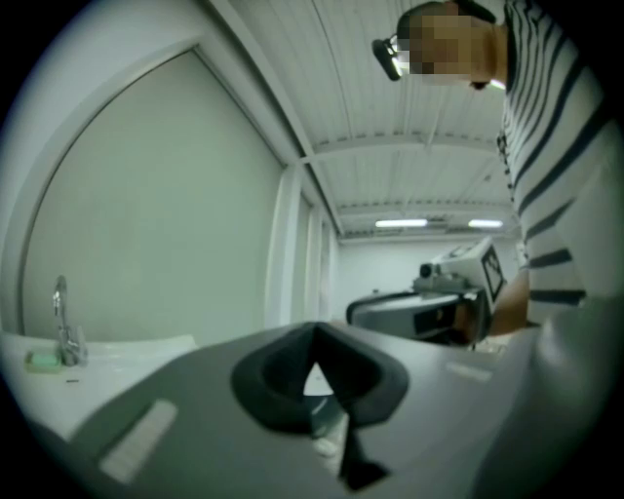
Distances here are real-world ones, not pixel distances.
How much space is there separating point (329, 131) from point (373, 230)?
3.056 metres

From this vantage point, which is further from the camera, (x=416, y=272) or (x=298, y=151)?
(x=416, y=272)

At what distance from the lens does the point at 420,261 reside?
353.5cm

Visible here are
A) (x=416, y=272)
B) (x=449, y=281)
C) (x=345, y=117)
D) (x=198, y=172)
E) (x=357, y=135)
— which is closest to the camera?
(x=449, y=281)

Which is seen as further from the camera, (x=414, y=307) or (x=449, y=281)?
(x=449, y=281)

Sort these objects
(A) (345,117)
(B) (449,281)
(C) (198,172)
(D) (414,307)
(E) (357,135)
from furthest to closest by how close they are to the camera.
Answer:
(E) (357,135) > (A) (345,117) > (C) (198,172) > (B) (449,281) > (D) (414,307)

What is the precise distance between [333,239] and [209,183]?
306.7 cm

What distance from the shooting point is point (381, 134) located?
4.676ft

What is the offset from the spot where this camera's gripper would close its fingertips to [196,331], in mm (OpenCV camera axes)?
(-675, 421, 528)

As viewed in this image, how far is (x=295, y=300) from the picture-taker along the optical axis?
1.903 metres

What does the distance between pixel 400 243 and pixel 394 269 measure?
78.3 cm

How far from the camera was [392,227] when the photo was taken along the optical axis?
3.593 meters

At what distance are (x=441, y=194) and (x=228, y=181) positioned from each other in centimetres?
343.4

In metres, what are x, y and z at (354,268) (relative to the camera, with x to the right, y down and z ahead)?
(1.151, 0.563, 4.066)

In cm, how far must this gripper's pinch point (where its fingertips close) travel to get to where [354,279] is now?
411.8

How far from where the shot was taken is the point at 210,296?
0.767 m

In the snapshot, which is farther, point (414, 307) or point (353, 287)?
point (353, 287)

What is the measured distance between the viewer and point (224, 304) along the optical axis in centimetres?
86.6

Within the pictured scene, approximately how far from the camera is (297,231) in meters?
2.075

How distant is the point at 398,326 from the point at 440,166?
276.5 cm

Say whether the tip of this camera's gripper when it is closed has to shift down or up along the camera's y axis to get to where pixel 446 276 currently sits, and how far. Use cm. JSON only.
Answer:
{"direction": "up", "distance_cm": 2.3}

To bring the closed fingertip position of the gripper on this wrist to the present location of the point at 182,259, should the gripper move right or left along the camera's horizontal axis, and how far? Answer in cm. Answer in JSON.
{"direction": "left", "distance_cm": 69.9}

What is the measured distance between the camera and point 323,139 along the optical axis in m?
1.617

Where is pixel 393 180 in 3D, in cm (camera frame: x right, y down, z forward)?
(133.4, -114.4, 216.6)

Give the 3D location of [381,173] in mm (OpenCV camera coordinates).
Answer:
(1074, -1187, 2063)

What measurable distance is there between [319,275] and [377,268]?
2.353 metres

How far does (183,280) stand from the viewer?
2.034 feet
